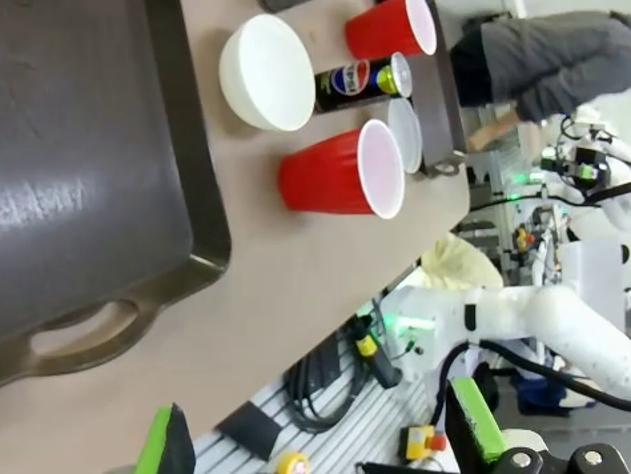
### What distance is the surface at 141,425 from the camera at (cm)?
35.4

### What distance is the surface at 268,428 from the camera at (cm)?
66.3

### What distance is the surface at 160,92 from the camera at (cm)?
38.7

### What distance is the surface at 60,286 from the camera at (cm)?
30.5

